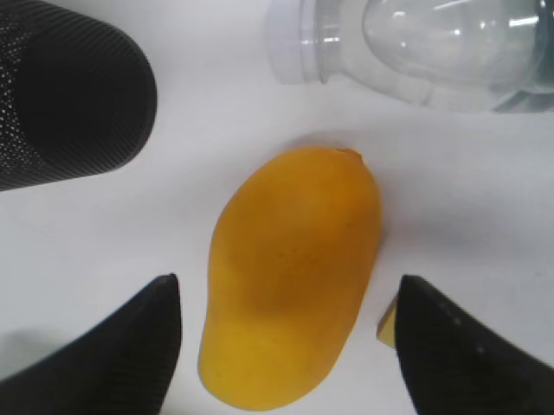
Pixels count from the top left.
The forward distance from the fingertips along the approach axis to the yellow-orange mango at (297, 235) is 0.03 m.
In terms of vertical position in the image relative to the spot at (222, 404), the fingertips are further up.
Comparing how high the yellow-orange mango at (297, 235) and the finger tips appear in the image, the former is higher.
